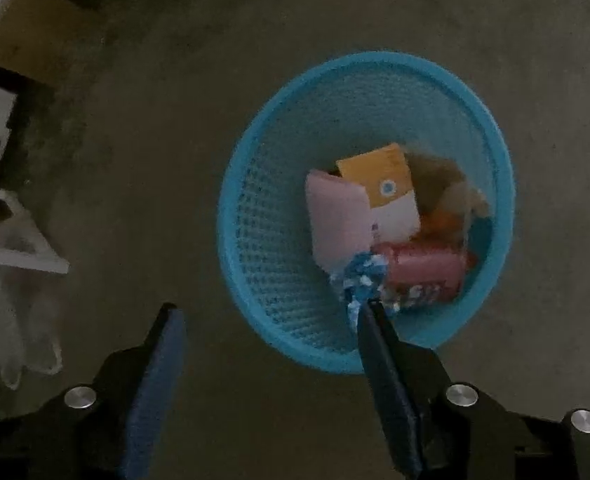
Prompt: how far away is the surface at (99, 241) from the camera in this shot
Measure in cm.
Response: approximately 87.4cm

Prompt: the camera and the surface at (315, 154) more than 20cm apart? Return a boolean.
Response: true

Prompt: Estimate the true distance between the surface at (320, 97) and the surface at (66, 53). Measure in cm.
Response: approximately 111.8cm

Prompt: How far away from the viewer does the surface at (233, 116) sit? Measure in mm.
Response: approximately 703mm

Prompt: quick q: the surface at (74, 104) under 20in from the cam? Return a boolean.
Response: false

